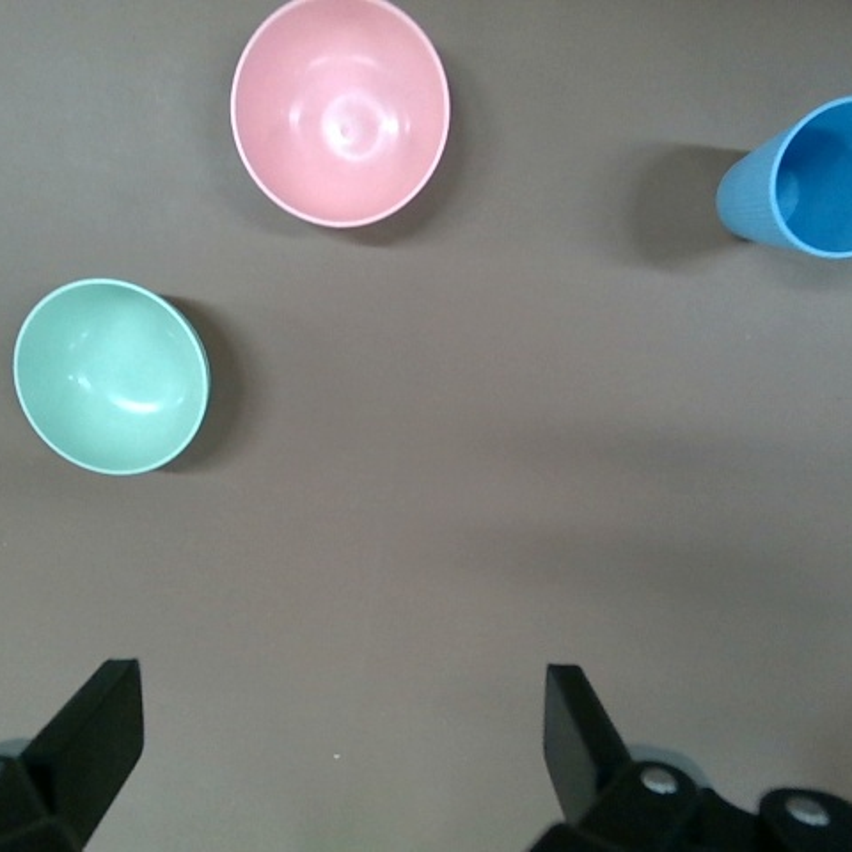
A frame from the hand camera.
**Question:** Where the pink bowl @ (341, 93) is the reference, is the green bowl @ (109, 362) right or left of it in the photo?
**Answer:** Left

**Question:** Left or right: which way does the blue cup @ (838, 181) travel to reach the pink bowl @ (341, 93) in this shot?
**Answer:** Left

**Question:** Which vertical direction in the frame gets the blue cup over to the green bowl @ (109, 362)?
**Answer:** Down

**Question:** Which way in the image, up or down, should the robot move the pink bowl @ (341, 93) to put it at the green bowl @ (109, 362)?
**Answer:** Down

